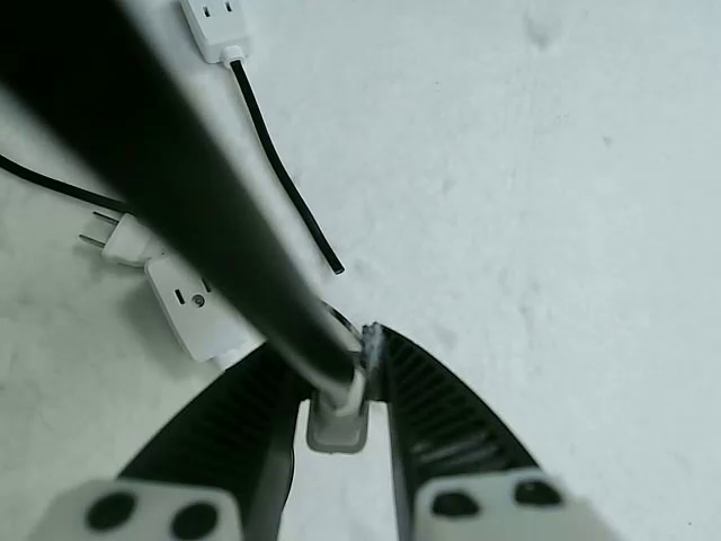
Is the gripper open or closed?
The gripper is mostly closed, with its fingertips close together.
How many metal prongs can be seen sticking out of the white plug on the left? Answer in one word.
Two
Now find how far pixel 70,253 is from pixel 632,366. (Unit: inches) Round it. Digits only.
11
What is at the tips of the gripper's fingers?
A dark, cable-like object with a pale end
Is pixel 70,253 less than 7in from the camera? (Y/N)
N
